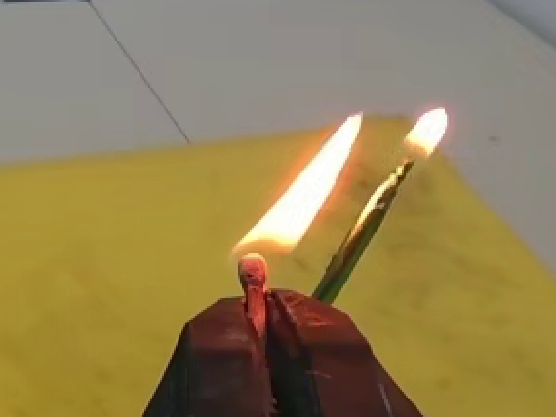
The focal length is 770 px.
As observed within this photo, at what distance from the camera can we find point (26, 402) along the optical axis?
27.3cm

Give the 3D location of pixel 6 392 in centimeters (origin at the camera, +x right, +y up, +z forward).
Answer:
(-10.2, -6.9, 27.3)

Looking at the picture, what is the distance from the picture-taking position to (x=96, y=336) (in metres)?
0.306

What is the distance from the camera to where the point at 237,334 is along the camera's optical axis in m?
0.081

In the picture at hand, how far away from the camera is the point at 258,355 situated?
0.256 ft

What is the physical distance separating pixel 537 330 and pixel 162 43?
1.035ft

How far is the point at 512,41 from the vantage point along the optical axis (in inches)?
26.92

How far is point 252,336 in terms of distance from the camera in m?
0.082

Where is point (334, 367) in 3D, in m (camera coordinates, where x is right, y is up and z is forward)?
(0.005, -0.016, 0.075)

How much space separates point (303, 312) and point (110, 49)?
18.20 inches

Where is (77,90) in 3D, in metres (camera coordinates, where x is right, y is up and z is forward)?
(-0.127, 0.074, 0.468)

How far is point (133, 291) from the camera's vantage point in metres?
0.330

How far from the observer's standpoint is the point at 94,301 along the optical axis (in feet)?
1.049

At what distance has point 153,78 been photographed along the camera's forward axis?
49.9 cm

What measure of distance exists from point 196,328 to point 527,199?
1.436ft

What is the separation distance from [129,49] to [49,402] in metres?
0.307
